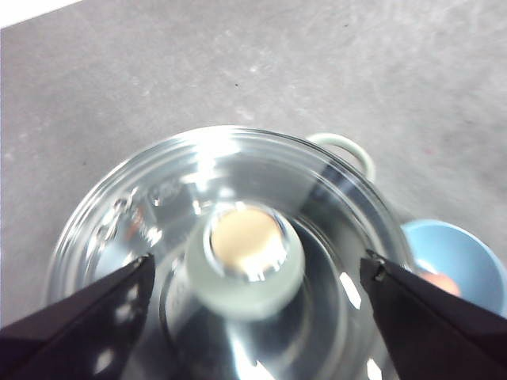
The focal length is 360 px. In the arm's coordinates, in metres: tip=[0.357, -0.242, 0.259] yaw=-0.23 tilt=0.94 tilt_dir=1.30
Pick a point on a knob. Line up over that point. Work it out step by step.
Knob: pixel (245, 259)
Spot straight below the gripper: (252, 318)
Gap right in the image: about -0.004 m
Gap up in the image: about 0.023 m
Image right, in the arm's axes = (cos(yaw), sin(yaw)) = (cos(-0.23), sin(-0.23)) = (0.974, -0.228)
Image up, in the arm's axes = (-sin(yaw), cos(yaw)) = (0.228, 0.974)
Move = gap right * image right + gap up * image up = -0.004 * (0.974, -0.228) + 0.023 * (0.228, 0.974) = (0.001, 0.023) m
New position = tip + move = (0.357, -0.242) + (0.001, 0.023) = (0.358, -0.219) m
Length of the move = sqrt(0.001^2 + 0.023^2) = 0.023 m
Lined up to begin with (within 0.02 m)? 0.023 >= 0.02, so no
